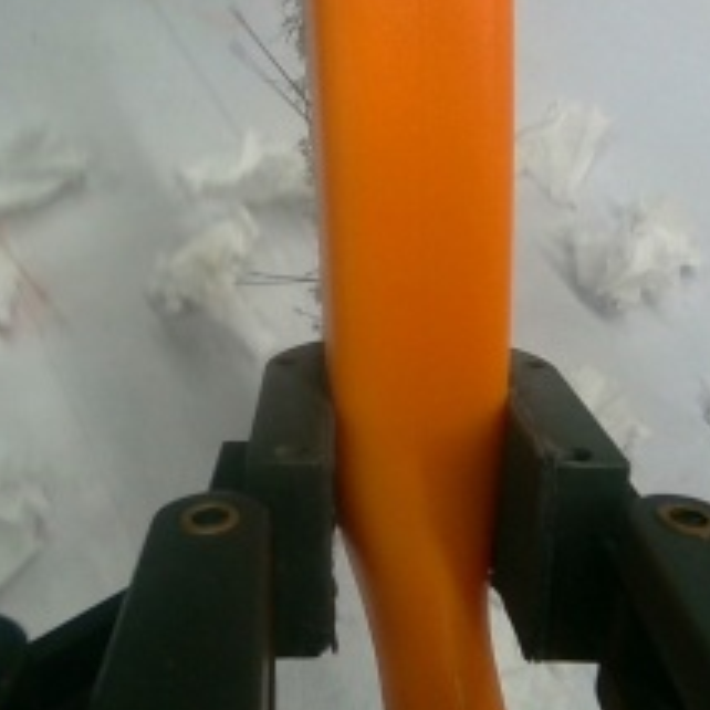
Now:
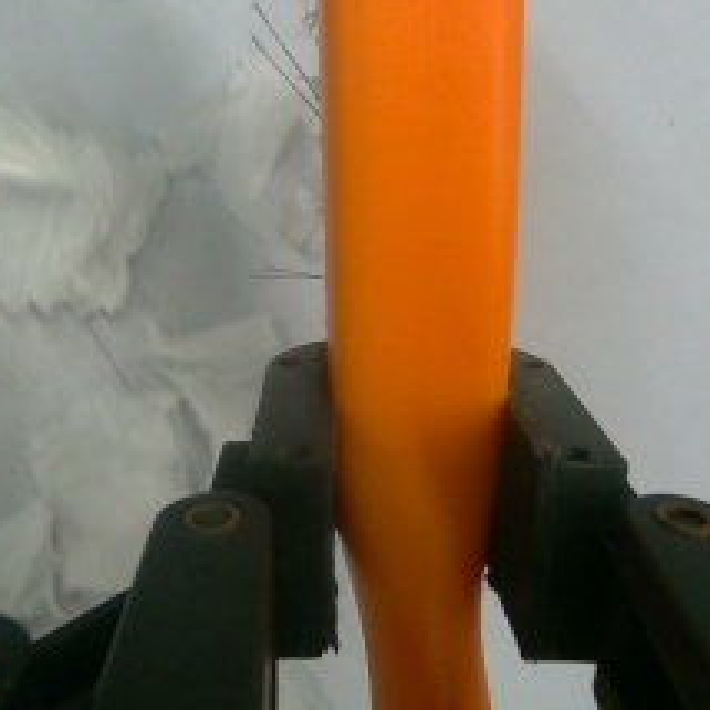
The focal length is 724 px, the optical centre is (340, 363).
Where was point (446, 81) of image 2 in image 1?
moved
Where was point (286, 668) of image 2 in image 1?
hidden
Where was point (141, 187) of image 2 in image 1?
hidden
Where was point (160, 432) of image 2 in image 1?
hidden
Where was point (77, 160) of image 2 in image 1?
hidden
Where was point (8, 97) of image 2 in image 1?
[299, 153]
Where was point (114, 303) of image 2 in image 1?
hidden
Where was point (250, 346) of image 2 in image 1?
hidden
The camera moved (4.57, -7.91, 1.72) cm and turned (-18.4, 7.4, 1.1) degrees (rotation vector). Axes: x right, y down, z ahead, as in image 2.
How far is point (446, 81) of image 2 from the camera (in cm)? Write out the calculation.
Same point in image 1: it moved, so can't triangulate
Estimated depth ≈ 7.8 cm
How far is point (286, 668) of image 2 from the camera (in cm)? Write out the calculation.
Same point in image 1: hidden, so can't triangulate
Estimated depth ≈ 19.9 cm
